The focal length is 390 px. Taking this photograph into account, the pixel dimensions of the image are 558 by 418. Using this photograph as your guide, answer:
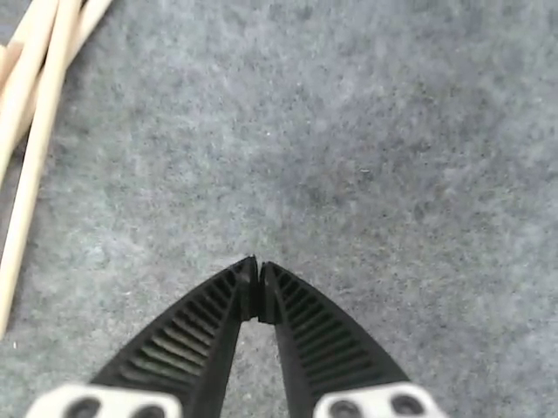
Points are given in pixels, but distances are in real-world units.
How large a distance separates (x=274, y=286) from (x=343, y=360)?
3.4cm

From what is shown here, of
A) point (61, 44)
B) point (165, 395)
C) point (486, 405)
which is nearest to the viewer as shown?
point (165, 395)

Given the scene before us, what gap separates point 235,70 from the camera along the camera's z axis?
14.1 centimetres

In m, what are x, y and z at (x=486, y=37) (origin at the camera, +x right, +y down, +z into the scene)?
(0.070, -0.061, 0.139)

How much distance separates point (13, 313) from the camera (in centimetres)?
15.0

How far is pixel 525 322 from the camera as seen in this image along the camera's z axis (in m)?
0.15

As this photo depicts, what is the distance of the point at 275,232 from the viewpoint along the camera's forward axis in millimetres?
146

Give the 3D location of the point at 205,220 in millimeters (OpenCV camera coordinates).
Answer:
(-31, 4, 146)

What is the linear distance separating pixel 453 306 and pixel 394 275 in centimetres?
2.6

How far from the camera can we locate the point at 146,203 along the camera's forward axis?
0.15 meters

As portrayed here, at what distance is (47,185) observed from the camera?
0.476 feet

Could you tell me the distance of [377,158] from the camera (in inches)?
5.65

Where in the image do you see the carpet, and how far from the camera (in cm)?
[392, 131], 14.3 cm

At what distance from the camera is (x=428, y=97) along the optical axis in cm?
14.1

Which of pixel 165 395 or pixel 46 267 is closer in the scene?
pixel 165 395

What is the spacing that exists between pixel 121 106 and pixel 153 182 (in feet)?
0.10

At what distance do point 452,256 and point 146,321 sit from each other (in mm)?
118

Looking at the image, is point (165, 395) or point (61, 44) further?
point (61, 44)
